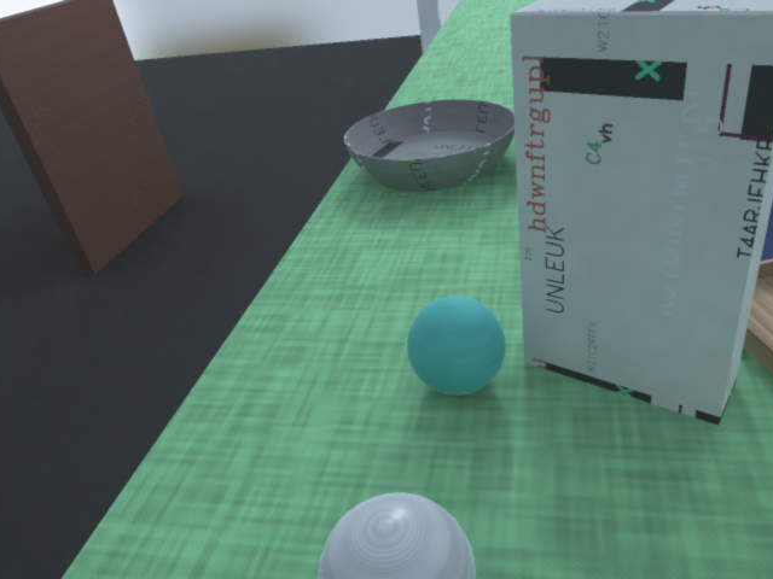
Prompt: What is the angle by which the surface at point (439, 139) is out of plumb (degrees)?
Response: around 90°

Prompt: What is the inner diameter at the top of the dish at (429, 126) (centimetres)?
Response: around 12.3 cm

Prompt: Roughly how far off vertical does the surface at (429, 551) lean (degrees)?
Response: around 54°

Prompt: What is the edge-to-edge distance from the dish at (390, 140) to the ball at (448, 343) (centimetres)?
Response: around 16.3 cm

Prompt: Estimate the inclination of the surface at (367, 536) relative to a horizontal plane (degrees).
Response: around 11°

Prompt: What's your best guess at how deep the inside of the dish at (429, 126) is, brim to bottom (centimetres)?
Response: around 2.2 cm

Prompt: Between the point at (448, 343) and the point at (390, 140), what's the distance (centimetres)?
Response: around 30.4 cm

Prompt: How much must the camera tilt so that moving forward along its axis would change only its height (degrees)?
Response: around 58°

